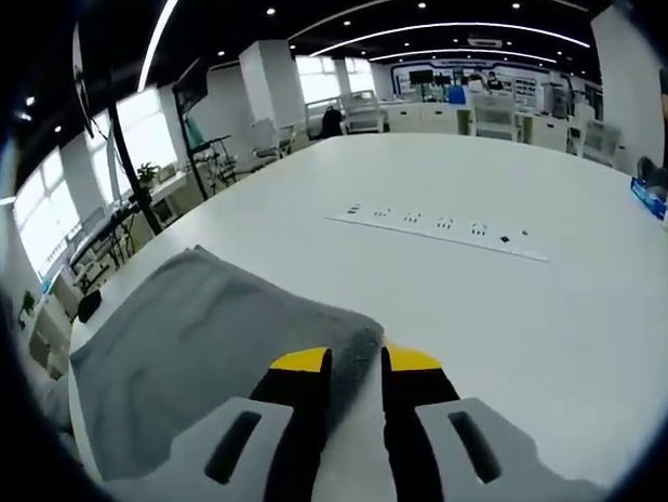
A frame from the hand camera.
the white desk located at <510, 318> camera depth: 0.13 m
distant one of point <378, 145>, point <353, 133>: Point <353, 133>
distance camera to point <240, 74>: 3.52 m
